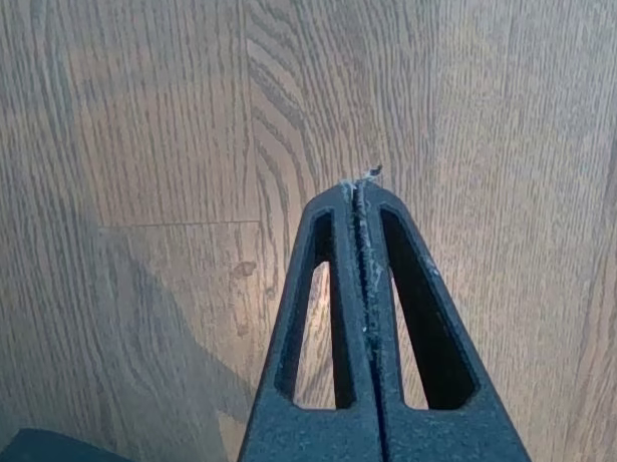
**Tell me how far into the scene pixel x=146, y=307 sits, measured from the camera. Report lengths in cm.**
approx. 50.6 cm

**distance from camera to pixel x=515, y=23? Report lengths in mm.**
approx. 410 mm

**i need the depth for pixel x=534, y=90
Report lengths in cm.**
approx. 42.7 cm

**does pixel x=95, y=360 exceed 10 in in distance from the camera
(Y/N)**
Y

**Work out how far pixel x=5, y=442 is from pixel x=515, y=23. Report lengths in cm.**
approx. 53.9 cm

